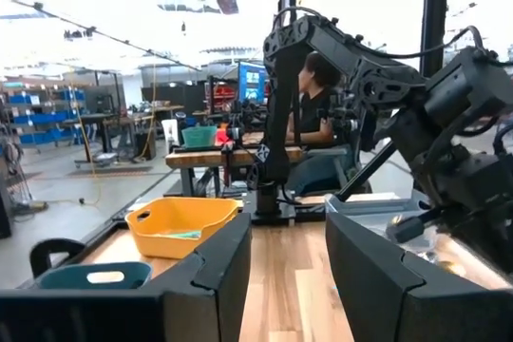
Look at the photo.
Prompt: how much to nudge the hand left or right for the teal bin located at 66,278
Report lengths in millimeters.
Response: left: 275 mm

Prompt: Per the end effector's camera, does it need to go up or down to point at the teal bin located at 66,278?
Response: down

